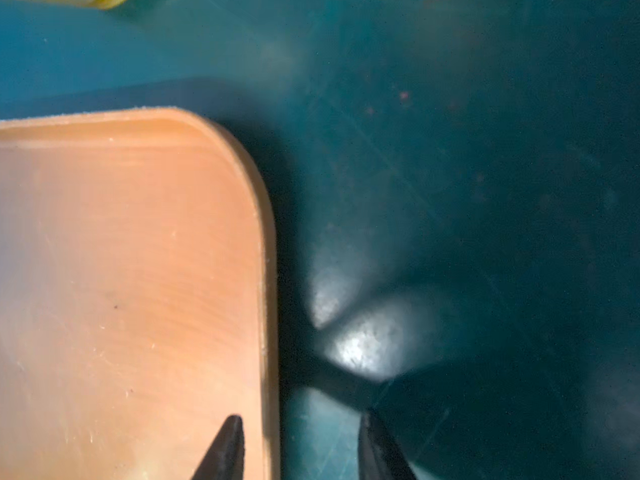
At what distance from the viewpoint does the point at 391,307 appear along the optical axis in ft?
0.295

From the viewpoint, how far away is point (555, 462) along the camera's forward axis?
0.264 ft

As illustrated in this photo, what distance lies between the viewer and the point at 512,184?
0.074 m

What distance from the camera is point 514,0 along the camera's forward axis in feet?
0.224

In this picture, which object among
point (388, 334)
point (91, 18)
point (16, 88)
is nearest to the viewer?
point (388, 334)

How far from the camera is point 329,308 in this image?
3.85 inches

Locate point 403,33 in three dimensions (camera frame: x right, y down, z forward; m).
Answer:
(0.018, -0.043, 0.077)

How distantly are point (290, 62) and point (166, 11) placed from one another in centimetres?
4.6

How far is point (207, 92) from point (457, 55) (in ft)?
0.220

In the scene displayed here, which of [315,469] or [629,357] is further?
[315,469]

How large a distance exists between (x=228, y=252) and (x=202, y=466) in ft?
0.176

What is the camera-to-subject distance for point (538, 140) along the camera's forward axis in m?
0.071

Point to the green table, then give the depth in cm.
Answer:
[539, 222], 7.3 cm

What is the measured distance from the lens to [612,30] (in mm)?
64

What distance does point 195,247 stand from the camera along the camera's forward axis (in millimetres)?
109

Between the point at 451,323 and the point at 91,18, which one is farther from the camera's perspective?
the point at 91,18

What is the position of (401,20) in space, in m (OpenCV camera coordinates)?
(0.018, -0.045, 0.077)

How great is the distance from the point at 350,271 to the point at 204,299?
5.2 cm
